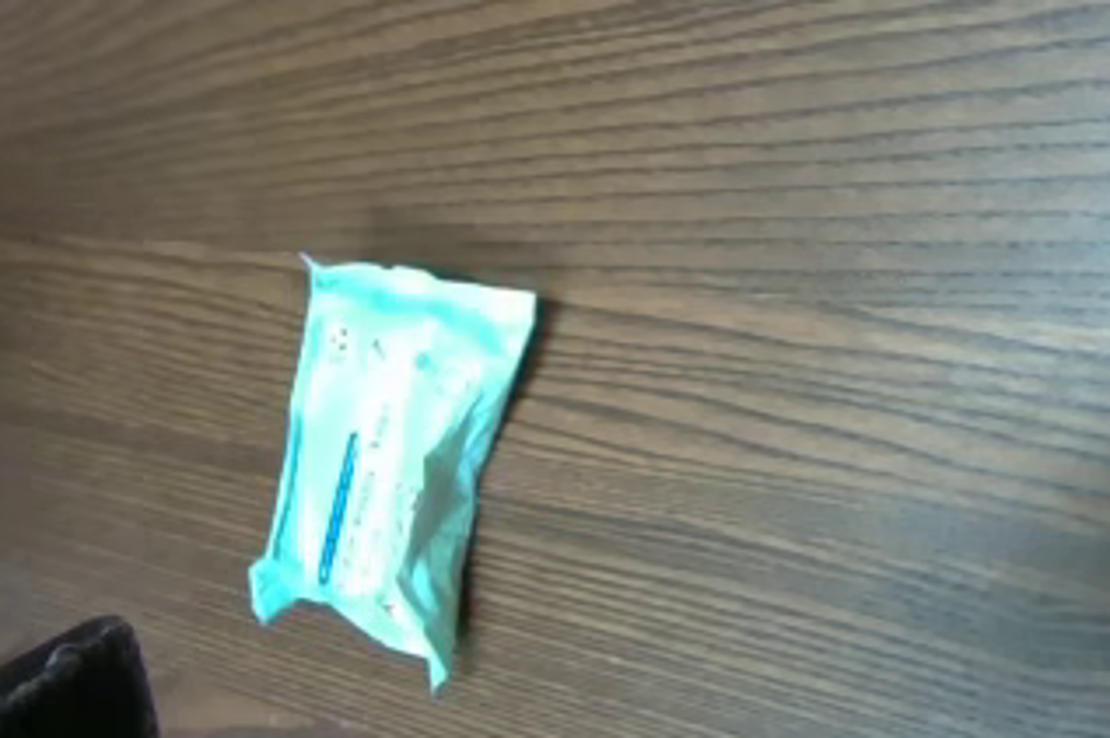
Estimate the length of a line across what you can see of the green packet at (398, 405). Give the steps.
Real size ≈ 11.6 cm
Endpoints: (354, 624), (425, 274)
Size in the image = √((425 - 354)² + (624 - 274)²) = 357 px
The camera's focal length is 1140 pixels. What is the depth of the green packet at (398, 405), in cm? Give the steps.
Depth = focal length × real size / size in the image = 1140 × 11.6 / 357 = 37.0 cm
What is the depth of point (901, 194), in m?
0.328
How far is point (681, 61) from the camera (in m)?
0.360
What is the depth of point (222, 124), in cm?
43.8
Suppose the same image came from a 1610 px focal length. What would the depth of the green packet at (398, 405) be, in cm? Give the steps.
Depth = focal length × real size / size in the image = 1610 × 11.6 / 357 = 52.3 cm
